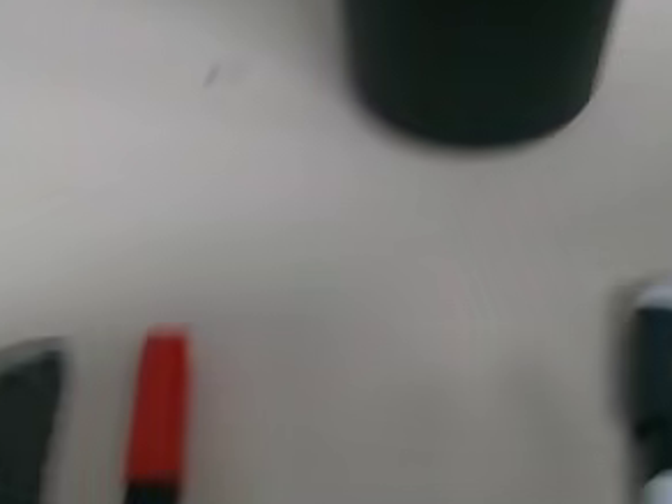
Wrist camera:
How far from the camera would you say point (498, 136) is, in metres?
About 0.201 m.

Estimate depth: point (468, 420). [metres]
About 0.160 m.

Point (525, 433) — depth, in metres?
About 0.158 m.

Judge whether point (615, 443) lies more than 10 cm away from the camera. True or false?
True.

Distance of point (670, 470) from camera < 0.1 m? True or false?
False.

